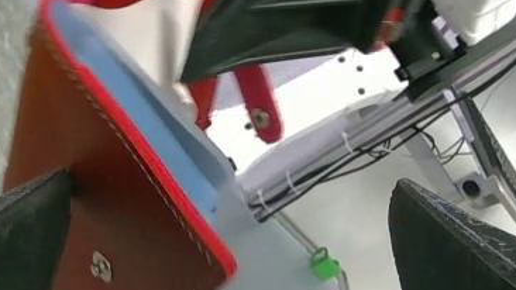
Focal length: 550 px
<question>camera to the red cover at pixel (143, 254) distance pls</question>
<answer>127 millimeters</answer>
<question>How far left/right must the TCP travel to sit in line with the red cover at pixel (143, 254)?</question>
<answer>18 millimeters to the left</answer>
